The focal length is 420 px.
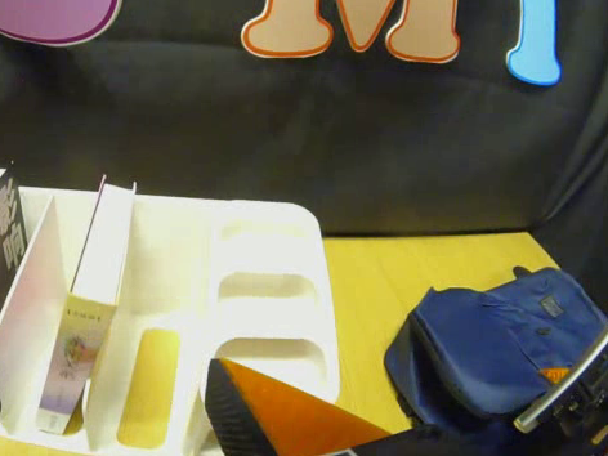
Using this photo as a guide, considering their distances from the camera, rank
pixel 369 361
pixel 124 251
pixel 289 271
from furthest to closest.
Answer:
pixel 369 361
pixel 289 271
pixel 124 251

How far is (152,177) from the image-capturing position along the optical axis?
52.0 cm

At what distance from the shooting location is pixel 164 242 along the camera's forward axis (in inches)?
15.96

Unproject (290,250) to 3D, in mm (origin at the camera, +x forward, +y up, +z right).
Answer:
(384, -23, -12)

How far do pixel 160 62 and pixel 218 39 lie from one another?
7.3cm

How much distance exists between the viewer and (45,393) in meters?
0.245

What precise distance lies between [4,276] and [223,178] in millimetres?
331

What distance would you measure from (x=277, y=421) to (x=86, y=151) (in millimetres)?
477

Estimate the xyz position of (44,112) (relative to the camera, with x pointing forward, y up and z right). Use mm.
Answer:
(404, 161, -303)

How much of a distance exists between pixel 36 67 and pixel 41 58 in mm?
15

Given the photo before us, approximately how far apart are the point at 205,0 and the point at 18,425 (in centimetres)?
52.3

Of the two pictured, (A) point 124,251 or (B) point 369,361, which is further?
(B) point 369,361

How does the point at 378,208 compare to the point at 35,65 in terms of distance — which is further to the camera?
the point at 378,208

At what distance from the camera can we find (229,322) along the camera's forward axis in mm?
314

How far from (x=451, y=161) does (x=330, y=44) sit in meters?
0.313

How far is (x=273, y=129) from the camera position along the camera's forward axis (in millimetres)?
518

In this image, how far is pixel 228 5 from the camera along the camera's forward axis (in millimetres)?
378

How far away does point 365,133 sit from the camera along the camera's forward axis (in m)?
0.563

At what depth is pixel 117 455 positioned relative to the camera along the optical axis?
0.305m

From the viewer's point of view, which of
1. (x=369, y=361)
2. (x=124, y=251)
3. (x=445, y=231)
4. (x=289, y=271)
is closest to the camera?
(x=124, y=251)

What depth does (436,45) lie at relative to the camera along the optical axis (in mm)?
490

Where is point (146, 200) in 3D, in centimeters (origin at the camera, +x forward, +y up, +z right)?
(37.4, 3.0, -15.1)

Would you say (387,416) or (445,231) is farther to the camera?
(445,231)
